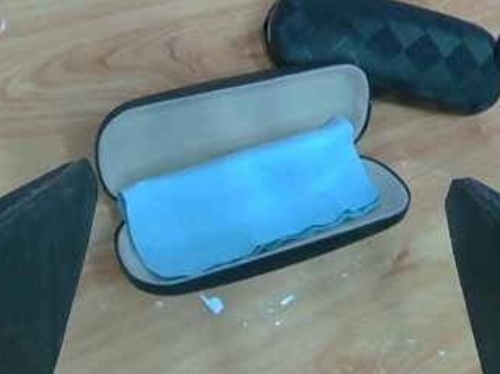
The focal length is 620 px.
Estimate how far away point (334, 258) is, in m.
0.359
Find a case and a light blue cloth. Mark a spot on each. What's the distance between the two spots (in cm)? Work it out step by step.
Case: at (426, 57), depth ≈ 37.8 cm
Light blue cloth: at (203, 217), depth ≈ 32.8 cm
Offset across the image ≈ 15.9 cm
Depth offset = 37.8 - 32.8 = 5.0 cm
Distance = sqrt(offset across the image^2 + depth offset^2) = sqrt(15.9^2 + 5.0^2) = 16.7 cm
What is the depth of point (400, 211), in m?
0.327
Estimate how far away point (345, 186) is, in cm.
35.8
